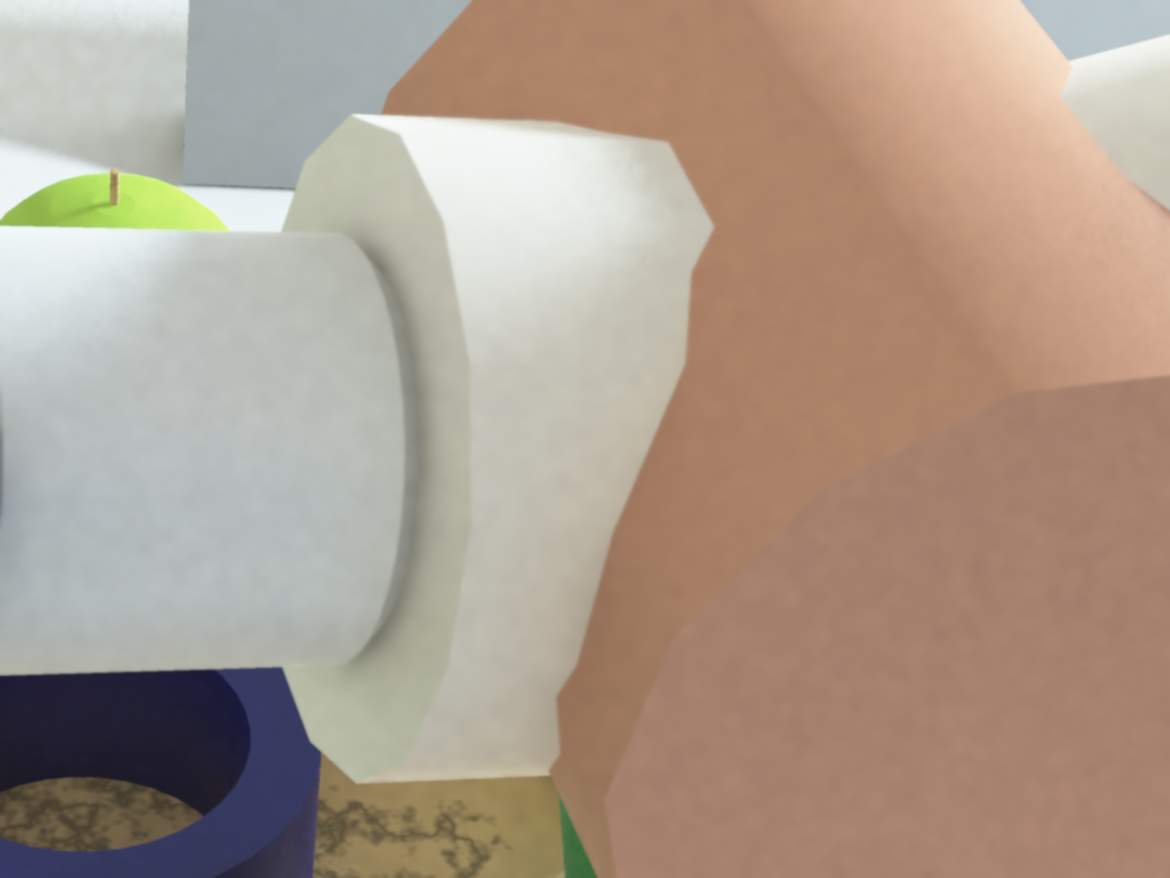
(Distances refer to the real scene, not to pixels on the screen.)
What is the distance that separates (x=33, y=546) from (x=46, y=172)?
1945 mm

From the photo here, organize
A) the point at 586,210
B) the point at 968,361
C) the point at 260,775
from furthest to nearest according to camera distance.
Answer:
the point at 260,775, the point at 586,210, the point at 968,361

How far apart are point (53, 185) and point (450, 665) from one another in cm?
55.7

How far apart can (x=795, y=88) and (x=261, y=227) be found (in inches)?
73.47

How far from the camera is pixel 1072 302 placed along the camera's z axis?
410 millimetres

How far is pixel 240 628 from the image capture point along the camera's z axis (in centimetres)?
42.3

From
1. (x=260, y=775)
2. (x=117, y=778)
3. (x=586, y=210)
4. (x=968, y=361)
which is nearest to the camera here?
(x=968, y=361)

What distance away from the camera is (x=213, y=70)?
2267 mm

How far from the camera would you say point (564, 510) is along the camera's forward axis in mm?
413

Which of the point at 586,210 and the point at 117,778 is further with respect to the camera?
the point at 117,778

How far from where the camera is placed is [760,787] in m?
0.420

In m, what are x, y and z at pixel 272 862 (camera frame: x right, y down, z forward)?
(-0.070, 0.094, 0.790)

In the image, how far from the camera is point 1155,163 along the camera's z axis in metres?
0.448

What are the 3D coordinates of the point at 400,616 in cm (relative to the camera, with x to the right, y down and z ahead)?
(-2.2, 2.1, 43.1)

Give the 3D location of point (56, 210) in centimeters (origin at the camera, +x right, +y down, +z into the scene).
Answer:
(-13.9, -6.0, 93.4)

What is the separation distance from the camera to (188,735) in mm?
848

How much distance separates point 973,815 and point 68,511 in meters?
0.117

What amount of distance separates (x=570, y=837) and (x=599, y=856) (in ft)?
1.128

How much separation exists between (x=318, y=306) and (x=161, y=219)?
52.0 cm

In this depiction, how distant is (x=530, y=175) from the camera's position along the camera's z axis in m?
0.430

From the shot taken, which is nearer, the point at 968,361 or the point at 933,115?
the point at 968,361

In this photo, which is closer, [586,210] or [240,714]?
[586,210]

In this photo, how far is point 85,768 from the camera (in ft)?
2.832
